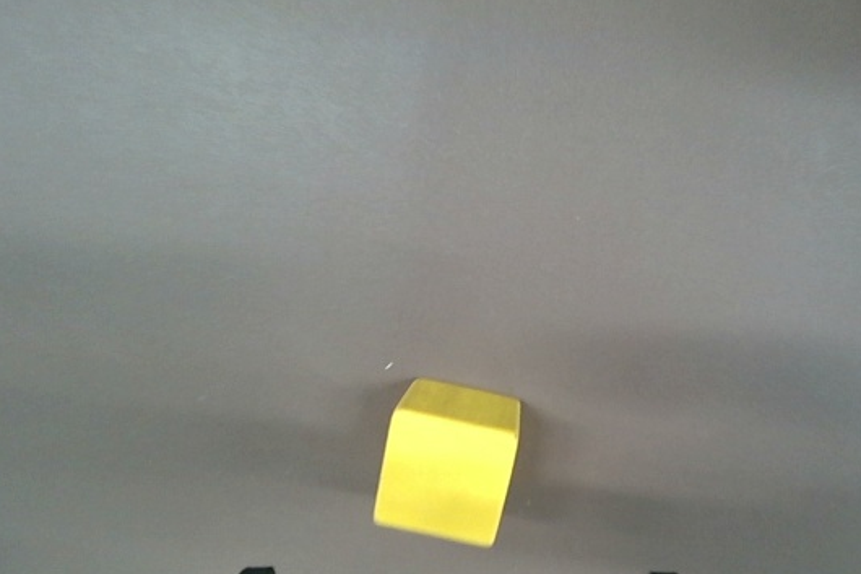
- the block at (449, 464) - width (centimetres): 5
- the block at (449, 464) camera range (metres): 0.24
